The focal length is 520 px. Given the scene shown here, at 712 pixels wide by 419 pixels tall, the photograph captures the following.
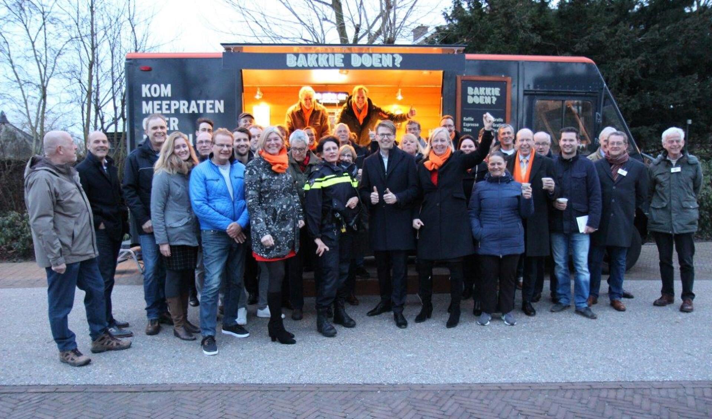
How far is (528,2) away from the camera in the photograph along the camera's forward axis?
15.3 m

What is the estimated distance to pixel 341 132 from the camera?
648cm

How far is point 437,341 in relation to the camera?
4.79 metres

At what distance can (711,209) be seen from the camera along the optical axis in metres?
10.6

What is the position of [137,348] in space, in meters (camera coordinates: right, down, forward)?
(-1.99, 1.26, 4.71)

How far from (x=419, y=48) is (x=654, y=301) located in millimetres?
4208

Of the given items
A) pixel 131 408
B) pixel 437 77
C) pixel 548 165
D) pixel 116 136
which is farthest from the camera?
pixel 116 136

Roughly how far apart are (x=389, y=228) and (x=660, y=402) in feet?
8.55

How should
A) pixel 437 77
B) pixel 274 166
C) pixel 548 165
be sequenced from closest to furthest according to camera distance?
pixel 274 166 → pixel 548 165 → pixel 437 77

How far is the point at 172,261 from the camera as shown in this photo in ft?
15.3

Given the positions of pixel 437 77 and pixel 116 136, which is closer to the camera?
pixel 437 77

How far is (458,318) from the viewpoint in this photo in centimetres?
517

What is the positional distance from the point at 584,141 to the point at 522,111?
1.01 m

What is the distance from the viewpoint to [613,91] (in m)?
14.9

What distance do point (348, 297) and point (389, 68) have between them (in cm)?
306

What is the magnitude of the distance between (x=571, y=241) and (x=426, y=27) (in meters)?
10.6

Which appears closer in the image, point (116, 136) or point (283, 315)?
point (283, 315)

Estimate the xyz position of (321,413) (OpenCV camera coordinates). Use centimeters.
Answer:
(-23, 138, 351)

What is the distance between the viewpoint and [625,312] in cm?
559

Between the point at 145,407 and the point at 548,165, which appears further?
the point at 548,165

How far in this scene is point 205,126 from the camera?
5.65 m

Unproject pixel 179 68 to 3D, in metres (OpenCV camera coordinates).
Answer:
(-2.39, -1.91, 7.02)

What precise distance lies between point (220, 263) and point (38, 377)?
5.39ft
